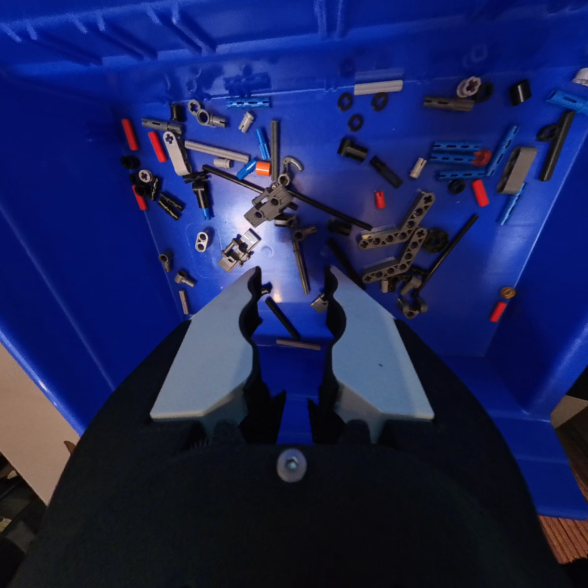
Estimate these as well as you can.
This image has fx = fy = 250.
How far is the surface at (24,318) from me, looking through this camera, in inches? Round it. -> 5 in
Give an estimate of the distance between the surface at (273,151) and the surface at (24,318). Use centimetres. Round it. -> 15 cm
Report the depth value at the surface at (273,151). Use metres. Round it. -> 0.14 m
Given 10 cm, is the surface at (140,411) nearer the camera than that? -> yes
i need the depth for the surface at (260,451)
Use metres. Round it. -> 0.05 m
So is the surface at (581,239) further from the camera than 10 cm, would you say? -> yes
